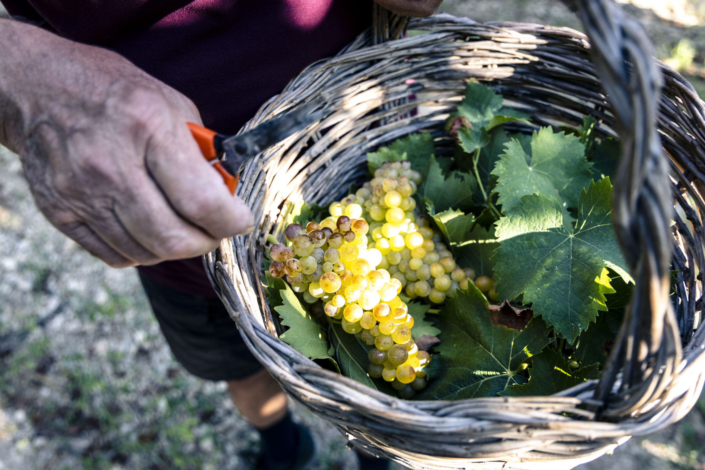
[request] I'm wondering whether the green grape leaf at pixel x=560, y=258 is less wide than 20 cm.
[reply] yes
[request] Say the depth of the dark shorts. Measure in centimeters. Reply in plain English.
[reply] It's roughly 67 cm from the lens.
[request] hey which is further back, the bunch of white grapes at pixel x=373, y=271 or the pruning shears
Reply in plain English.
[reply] The bunch of white grapes, by depth.
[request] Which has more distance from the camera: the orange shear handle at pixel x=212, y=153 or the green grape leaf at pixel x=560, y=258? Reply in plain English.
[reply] The green grape leaf lies farther out.
